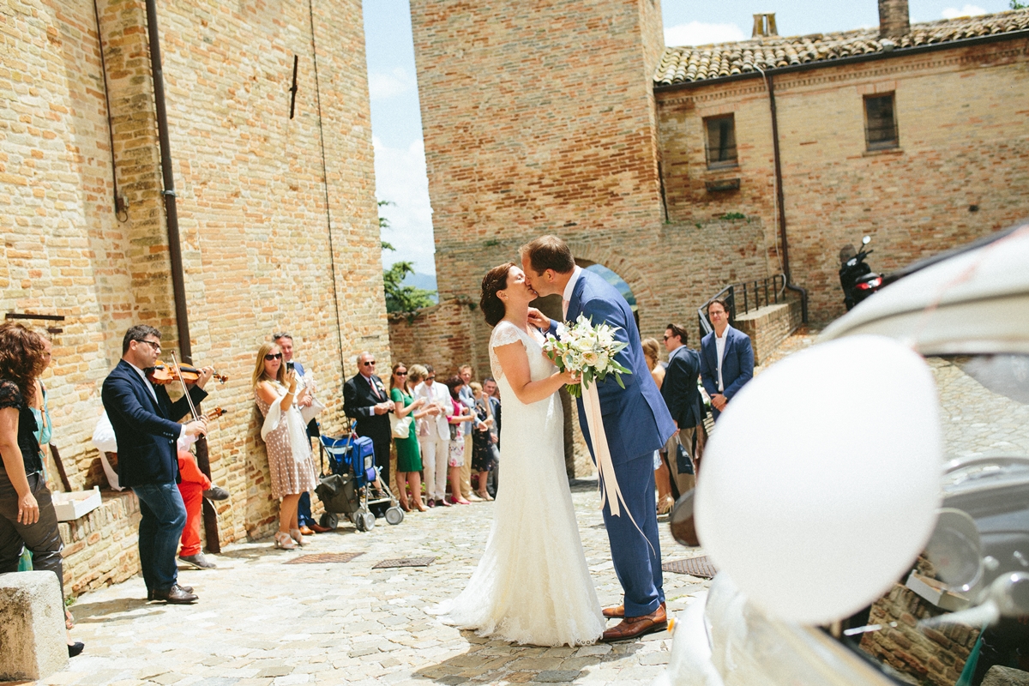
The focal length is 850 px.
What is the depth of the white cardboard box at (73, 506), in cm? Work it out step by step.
Endpoints: (53, 505), (101, 499)
Physical span ≈ 38.2 cm
Span in the image = sqrt((101 - 53)^2 + (505 - 499)^2) = 48 px
Depth = focal length * physical span / span in the image = 850 * 38.2 / 48 = 676.5 cm
